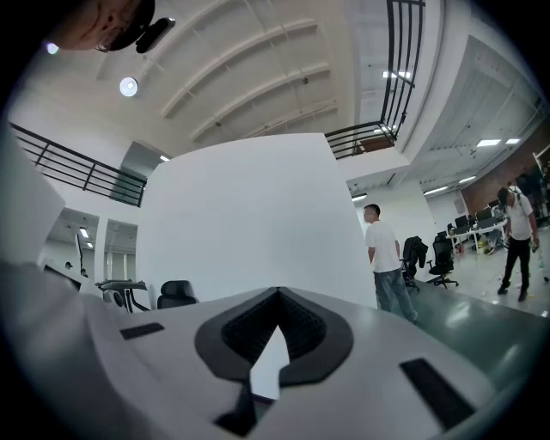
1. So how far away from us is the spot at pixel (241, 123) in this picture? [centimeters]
406.2 cm
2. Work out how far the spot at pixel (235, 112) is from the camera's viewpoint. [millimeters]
3605 mm
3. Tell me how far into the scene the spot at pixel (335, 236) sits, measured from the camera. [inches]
25.6 in
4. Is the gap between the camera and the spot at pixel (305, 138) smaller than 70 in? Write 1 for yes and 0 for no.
1
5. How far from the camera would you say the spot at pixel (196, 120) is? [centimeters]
355.7 cm
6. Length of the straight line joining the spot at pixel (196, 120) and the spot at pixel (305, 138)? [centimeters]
523.9 cm
